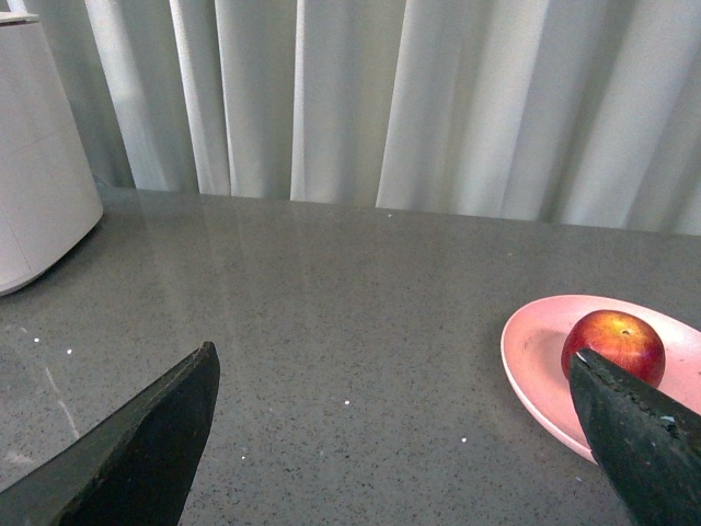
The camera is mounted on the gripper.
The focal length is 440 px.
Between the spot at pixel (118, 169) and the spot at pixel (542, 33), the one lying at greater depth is the spot at pixel (118, 169).
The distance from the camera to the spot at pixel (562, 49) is 0.579 metres.
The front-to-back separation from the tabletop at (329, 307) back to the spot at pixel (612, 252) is 0.110 metres.
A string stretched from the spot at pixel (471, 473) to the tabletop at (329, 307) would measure 0.246 metres.
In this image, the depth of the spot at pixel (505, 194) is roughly 0.707 metres.
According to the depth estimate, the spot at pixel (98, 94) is 0.753 metres from the camera.
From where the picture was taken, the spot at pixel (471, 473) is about 0.337 metres away.
